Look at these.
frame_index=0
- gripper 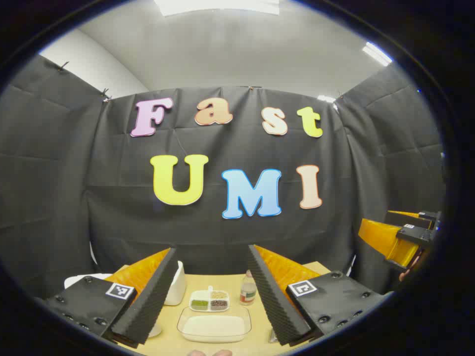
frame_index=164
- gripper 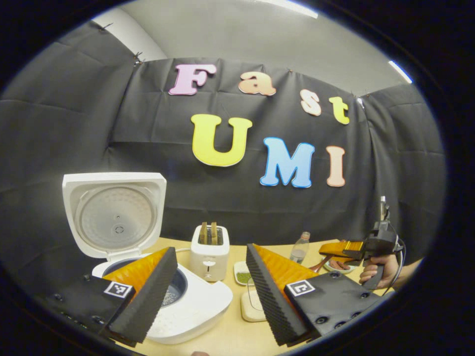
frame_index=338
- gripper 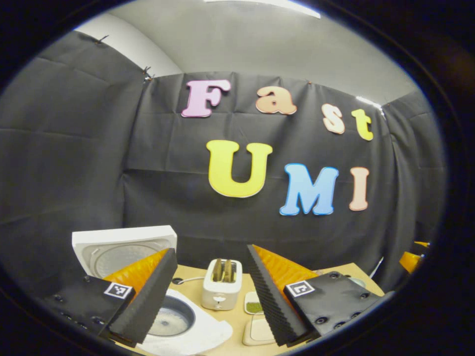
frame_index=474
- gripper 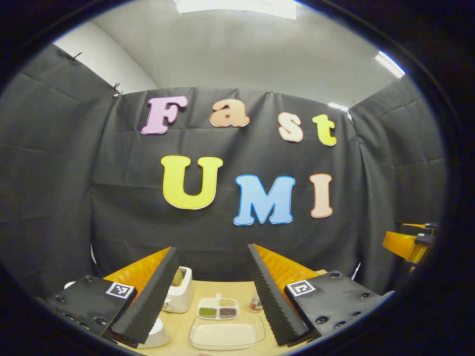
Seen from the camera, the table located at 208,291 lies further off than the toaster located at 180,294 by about 23.8 cm.
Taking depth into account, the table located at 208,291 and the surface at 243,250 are 34.2 cm apart.
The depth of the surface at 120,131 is 78.3 cm.
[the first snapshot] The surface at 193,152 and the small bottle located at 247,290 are 87.5 cm apart.
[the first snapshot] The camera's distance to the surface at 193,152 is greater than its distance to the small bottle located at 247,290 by 46.0 cm.
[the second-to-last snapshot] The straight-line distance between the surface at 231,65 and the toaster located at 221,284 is 279.6 cm.
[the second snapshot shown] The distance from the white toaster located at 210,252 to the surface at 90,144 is 89.1 cm.
